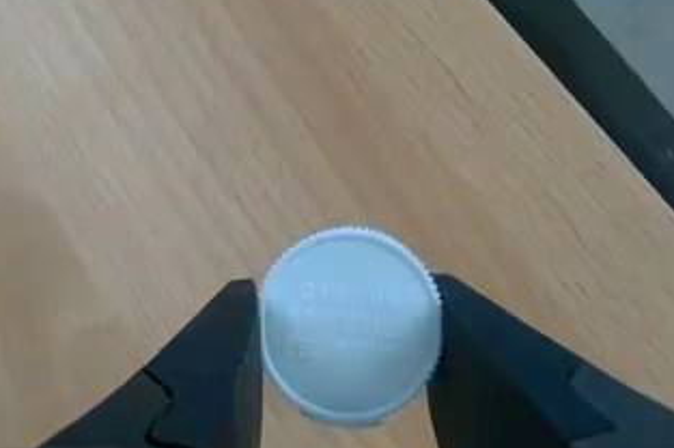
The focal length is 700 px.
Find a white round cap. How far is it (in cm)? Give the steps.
Position in the image: (347, 291)
Opposite edges: (349, 227), (349, 425)
Size in pixels = 425 - 227 = 198 px
Real size ≈ 2.7 cm
Depth = focal length × real size / size in pixels = 700 × 2.7 / 198 = 9.5 cm
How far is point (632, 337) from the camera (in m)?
0.149
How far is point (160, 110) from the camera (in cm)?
17.3
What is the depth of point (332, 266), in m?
0.097
